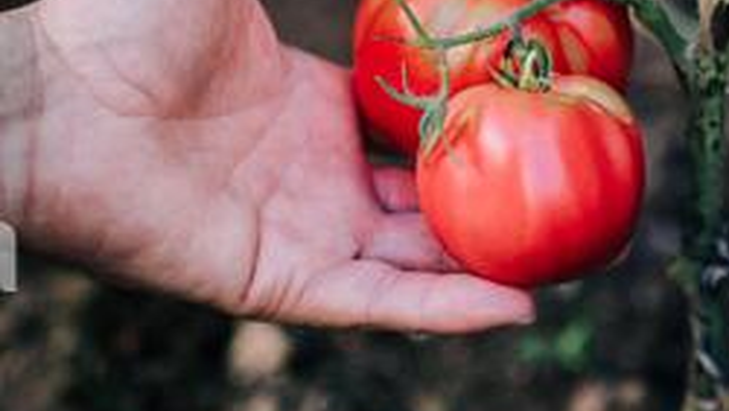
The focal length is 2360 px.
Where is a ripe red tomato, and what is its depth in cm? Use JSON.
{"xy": [462, 13], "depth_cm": 65.6}
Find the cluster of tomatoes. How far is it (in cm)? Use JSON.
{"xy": [503, 103], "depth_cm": 62.7}
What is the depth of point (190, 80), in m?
0.690
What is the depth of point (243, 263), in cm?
67.8
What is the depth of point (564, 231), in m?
0.624
